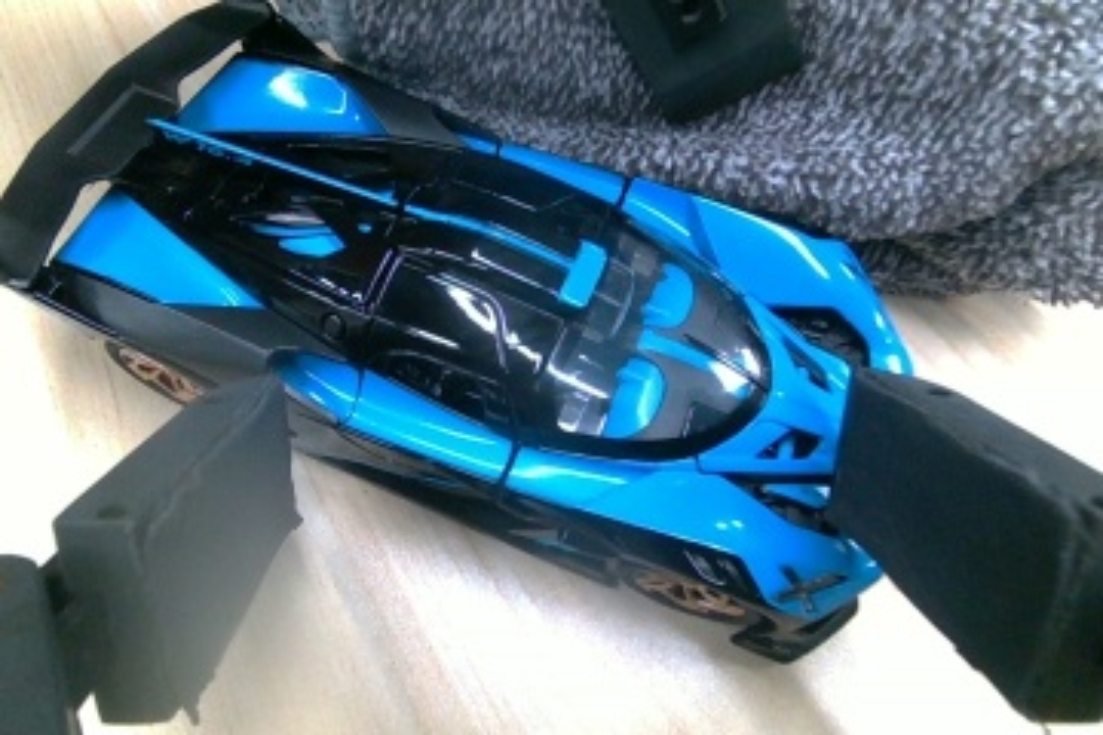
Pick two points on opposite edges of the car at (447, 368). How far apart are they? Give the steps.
Actual span ~ 6.2 cm
Edges: (395, 488), (541, 154)
Apparent span = sqrt((541 - 395)**2 + (488 - 154)**2) = 365 px
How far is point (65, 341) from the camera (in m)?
0.125
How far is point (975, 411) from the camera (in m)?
0.073
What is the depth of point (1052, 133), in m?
0.099
